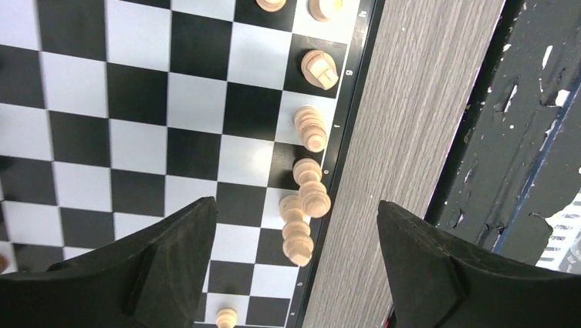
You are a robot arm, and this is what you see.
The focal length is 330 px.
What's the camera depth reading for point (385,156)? Point (385,156) lies at roughly 23.2 cm from the camera.
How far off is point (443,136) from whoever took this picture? The z-distance from the camera to point (443,136) is 22.8 cm.
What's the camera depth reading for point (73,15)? Looking through the camera, point (73,15) is about 17.0 cm away.
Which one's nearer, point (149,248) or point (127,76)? Comparing point (149,248) with point (127,76), the nearer to the camera is point (149,248).
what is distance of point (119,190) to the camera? The distance from the camera to point (119,190) is 21.1 cm.
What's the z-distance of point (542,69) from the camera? From the look of it, point (542,69) is 21.3 cm from the camera.
